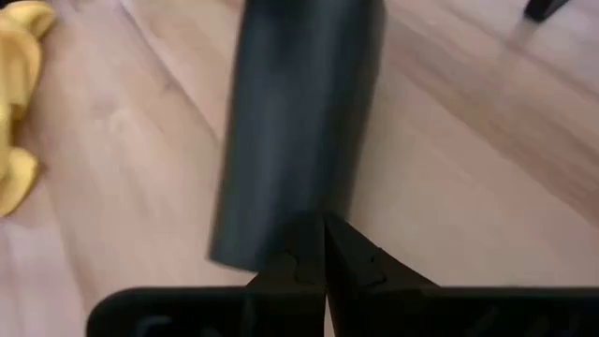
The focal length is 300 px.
depth at the crumpled yellow cloth seen at (17, 104) (inches) = 10.8
depth at the spot at (489, 197) (inches) = 5.9
depth at the spot at (182, 174) (inches) = 8.3
depth at the spot at (463, 83) (inches) = 6.8
depth at the spot at (577, 31) (inches) = 6.4
depth at the spot at (287, 123) (inches) = 4.9
the spot at (586, 80) z distance from camera (inches) = 6.0
